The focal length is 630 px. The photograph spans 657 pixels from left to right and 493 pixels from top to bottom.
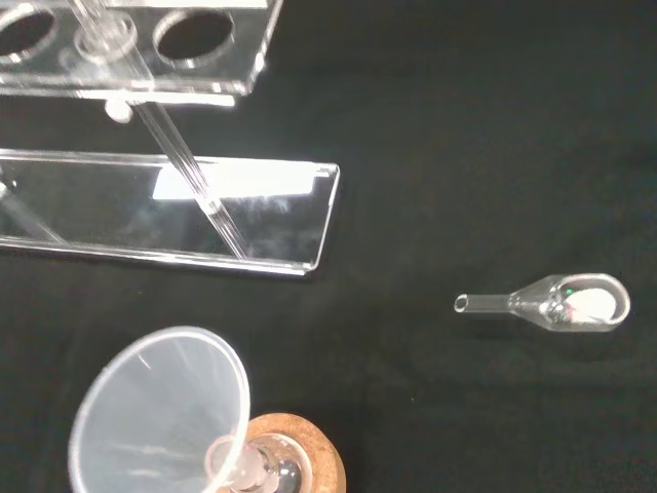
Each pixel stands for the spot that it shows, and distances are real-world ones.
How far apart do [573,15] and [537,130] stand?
0.129 metres

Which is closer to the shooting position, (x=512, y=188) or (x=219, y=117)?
(x=512, y=188)

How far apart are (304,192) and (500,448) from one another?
0.240 meters

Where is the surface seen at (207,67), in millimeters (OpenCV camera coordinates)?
(-64, -94, 327)

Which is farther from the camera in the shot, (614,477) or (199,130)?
(199,130)

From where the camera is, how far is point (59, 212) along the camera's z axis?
0.547m

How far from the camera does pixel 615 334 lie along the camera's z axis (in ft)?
1.330

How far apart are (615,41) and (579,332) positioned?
0.854 ft

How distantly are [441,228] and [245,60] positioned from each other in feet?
0.679

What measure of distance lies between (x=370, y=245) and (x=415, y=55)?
0.194 m

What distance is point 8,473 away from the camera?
0.440 m

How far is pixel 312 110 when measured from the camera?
1.799ft

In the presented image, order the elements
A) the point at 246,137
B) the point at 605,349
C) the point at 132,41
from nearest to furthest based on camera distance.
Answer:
the point at 132,41 < the point at 605,349 < the point at 246,137

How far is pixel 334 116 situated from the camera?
1.773ft

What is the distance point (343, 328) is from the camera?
0.443 meters

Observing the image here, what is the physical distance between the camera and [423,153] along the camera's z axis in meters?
0.503

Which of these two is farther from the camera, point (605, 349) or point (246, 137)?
point (246, 137)

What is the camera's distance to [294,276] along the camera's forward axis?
0.470 meters

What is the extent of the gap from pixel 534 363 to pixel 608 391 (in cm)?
4.5

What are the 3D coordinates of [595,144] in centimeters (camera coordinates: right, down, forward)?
(19.9, -7.8, 47.5)

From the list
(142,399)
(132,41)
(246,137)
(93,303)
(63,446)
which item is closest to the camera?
(142,399)

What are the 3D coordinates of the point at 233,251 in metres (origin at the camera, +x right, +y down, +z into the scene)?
(-0.076, 0.003, 0.490)

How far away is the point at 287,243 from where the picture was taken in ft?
1.586
